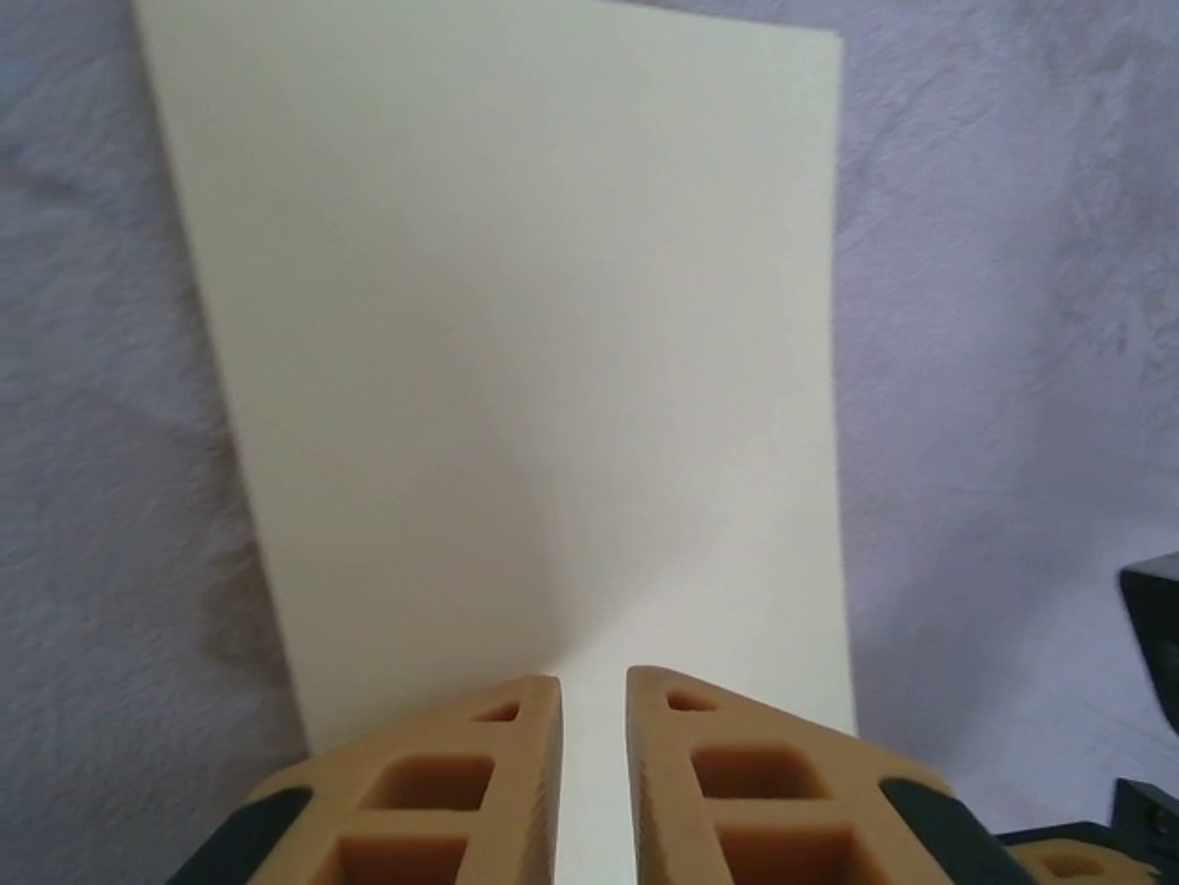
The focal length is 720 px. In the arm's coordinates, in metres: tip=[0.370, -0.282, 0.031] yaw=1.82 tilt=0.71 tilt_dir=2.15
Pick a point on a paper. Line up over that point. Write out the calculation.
Paper: pixel (509, 240)
Going straight down, the gripper lands at: (536, 662)
Offset right in the picture ≈ -0.004 m
Offset up in the picture ≈ 0.059 m
Picture right, in the arm's axes = (cos(yaw), sin(yaw)) = (cos(1.82), sin(1.82)) = (-0.247, 0.969)
Picture up, in the arm's axes = (-sin(yaw), cos(yaw)) = (-0.969, -0.247)
Move = offset right · picture right + offset up · picture up = -0.004 · (-0.247, 0.969) + 0.059 · (-0.969, -0.247) = (-0.056, -0.018) m
Target = tip + move = (0.370, -0.282) + (-0.056, -0.018) = (0.314, -0.300) m
Distance to move = √((-0.056)² + (-0.018)²) = 0.059 m
Lined up before moving (within 0.02 m)? 0.059 ≥ 0.02, so no
